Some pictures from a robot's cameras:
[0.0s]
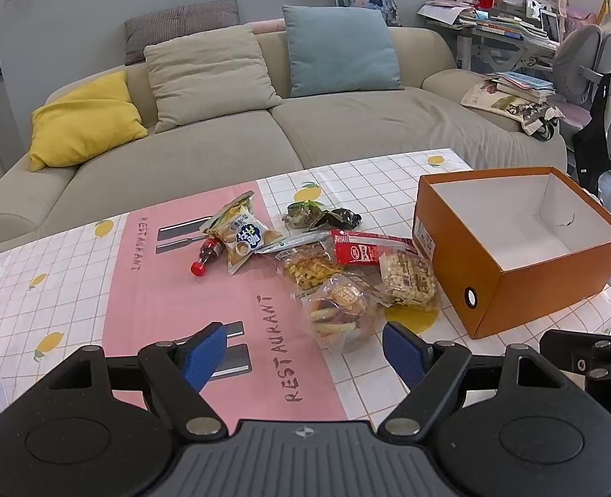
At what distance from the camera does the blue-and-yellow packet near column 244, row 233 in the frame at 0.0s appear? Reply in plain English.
The estimated depth of the blue-and-yellow packet near column 244, row 233 in the frame at 0.0s from the camera is 503 millimeters.
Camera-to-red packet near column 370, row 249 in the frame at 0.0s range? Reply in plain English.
From the lens, the red packet near column 370, row 249 in the frame at 0.0s is about 473 millimeters away.
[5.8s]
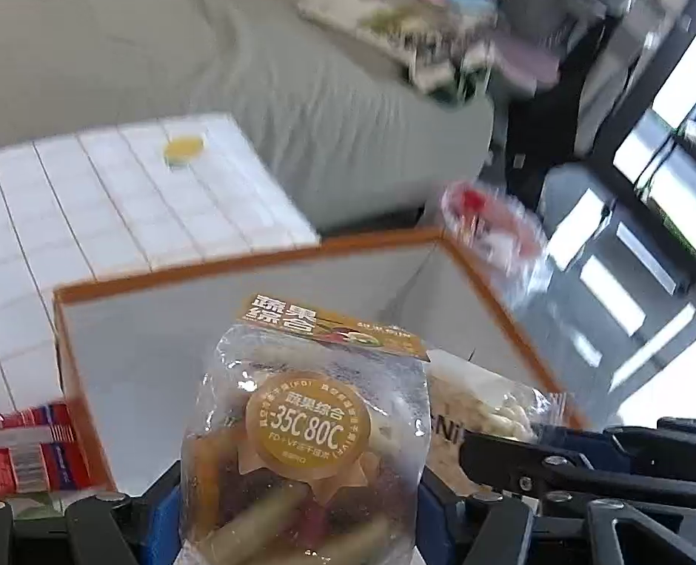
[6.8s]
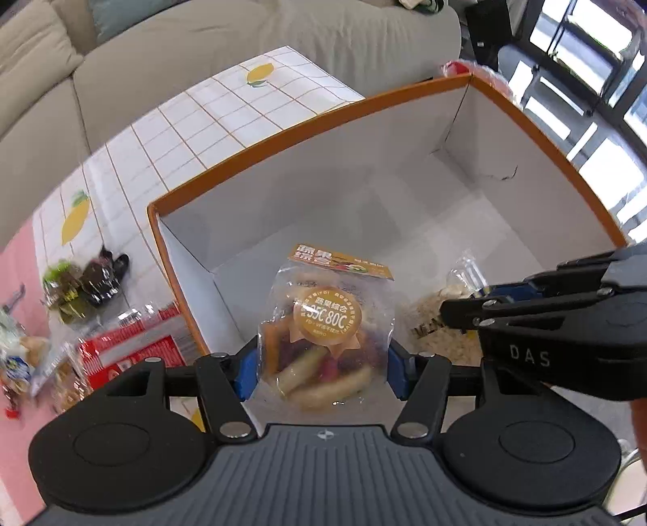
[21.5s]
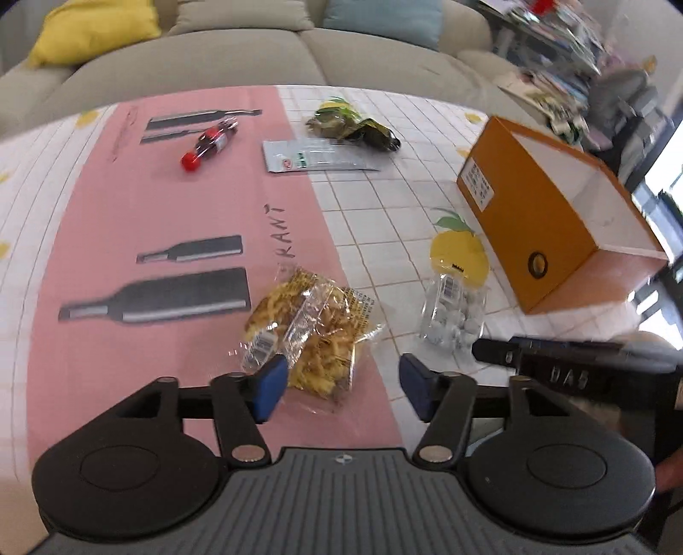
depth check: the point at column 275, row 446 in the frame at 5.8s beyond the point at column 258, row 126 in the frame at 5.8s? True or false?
false
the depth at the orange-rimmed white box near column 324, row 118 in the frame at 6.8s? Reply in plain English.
Along the camera's viewing axis, the orange-rimmed white box near column 324, row 118 in the frame at 6.8s is 181 millimeters out.
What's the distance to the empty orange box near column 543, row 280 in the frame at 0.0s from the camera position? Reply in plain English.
From where the picture was taken, the empty orange box near column 543, row 280 in the frame at 0.0s is about 328 millimeters away.
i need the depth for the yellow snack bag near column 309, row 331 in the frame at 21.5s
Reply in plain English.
The yellow snack bag near column 309, row 331 in the frame at 21.5s is at a depth of 201 millimeters.
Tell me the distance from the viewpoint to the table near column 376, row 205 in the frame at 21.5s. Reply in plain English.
The depth of the table near column 376, row 205 in the frame at 21.5s is 344 millimeters.
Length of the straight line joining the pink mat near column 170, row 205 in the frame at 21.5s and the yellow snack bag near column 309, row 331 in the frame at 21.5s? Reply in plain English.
Between the pink mat near column 170, row 205 in the frame at 21.5s and the yellow snack bag near column 309, row 331 in the frame at 21.5s, the distance is 211 millimeters.
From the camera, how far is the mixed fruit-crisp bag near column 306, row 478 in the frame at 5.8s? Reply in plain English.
Judging by eye, the mixed fruit-crisp bag near column 306, row 478 in the frame at 5.8s is 124 millimeters from the camera.
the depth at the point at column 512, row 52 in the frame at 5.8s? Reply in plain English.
Judging by eye, the point at column 512, row 52 in the frame at 5.8s is 1242 millimeters from the camera.
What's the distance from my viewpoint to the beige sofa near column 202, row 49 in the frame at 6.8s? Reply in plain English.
The distance between the lens and the beige sofa near column 202, row 49 in the frame at 6.8s is 411 millimeters.
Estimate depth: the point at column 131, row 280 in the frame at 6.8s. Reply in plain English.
In camera coordinates, the point at column 131, row 280 in the frame at 6.8s has a depth of 259 millimeters.
